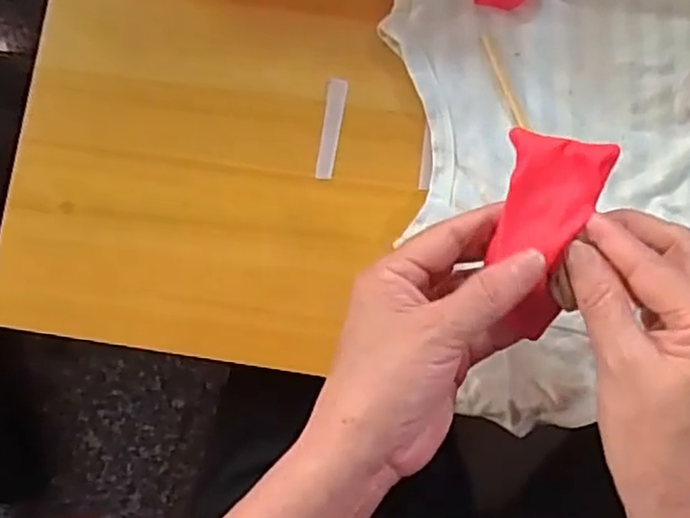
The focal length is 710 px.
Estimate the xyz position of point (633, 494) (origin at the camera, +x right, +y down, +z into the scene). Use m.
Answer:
(0.120, 0.098, 0.280)

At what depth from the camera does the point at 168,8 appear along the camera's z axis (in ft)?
1.545

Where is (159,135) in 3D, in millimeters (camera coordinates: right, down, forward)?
(-109, -73, 446)

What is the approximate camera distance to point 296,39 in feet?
1.479

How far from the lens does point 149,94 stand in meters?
0.456

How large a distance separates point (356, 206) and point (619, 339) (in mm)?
182

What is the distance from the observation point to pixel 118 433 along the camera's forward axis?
932 mm

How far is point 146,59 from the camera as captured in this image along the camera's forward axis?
463mm

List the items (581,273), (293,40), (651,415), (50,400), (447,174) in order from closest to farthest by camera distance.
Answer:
(651,415) → (581,273) → (447,174) → (293,40) → (50,400)

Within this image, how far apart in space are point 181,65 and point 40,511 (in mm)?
702

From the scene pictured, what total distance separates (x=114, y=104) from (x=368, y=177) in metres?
0.161

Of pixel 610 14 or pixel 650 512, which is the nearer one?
pixel 650 512

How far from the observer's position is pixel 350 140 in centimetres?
42.5

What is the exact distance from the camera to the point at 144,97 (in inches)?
17.95

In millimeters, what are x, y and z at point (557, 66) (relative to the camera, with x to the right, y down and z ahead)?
(124, -111, 410)

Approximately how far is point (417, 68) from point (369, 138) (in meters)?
0.048

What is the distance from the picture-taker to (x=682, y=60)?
400 millimetres

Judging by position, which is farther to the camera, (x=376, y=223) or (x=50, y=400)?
(x=50, y=400)

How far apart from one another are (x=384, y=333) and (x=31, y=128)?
0.887 feet

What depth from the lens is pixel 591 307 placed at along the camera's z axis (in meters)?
0.294

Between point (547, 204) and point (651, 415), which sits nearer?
point (651, 415)

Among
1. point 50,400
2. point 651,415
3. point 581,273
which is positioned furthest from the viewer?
point 50,400

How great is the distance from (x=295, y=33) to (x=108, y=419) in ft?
2.142
